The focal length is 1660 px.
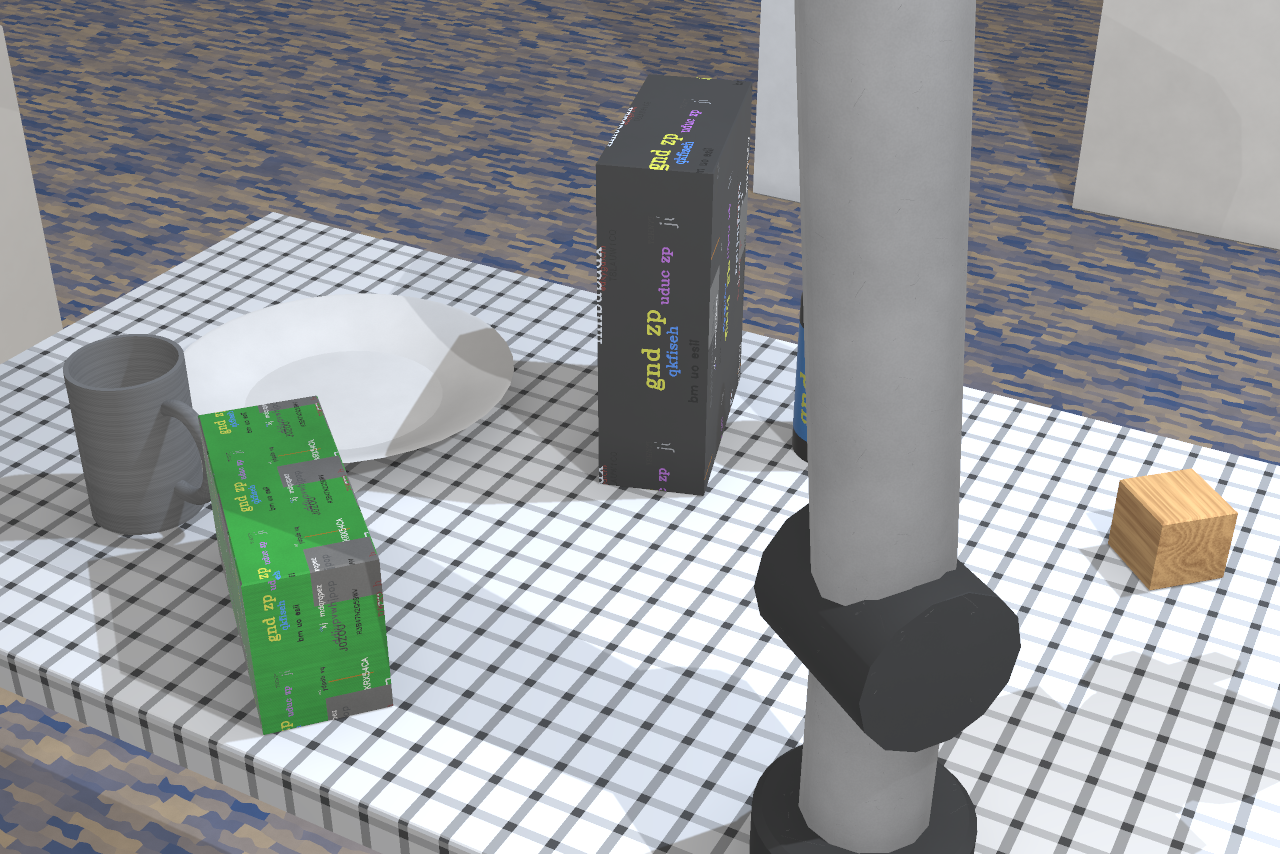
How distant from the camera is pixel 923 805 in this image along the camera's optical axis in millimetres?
716

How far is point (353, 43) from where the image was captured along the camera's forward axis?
3.87 meters

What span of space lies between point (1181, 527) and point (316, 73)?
308.1cm

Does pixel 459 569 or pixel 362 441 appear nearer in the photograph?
pixel 459 569

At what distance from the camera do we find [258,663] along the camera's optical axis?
0.81m

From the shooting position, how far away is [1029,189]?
10.366 ft

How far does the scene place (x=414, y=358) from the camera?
1.15 m

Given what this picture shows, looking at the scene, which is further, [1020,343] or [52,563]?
[1020,343]

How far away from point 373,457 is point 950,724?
1.485ft

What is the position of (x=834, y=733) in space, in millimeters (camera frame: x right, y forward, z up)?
(81, 691, -128)

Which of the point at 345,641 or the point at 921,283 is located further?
the point at 345,641

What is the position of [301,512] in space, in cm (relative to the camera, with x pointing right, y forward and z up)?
(-17.0, 83.2, -4.3)

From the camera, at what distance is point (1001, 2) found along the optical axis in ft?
13.67

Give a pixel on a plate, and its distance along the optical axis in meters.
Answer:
(358, 368), 1.141 meters

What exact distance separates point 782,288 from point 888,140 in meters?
2.27

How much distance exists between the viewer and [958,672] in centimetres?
65.8

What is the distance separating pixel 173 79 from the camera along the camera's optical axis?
365.8cm

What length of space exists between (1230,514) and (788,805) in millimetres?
339
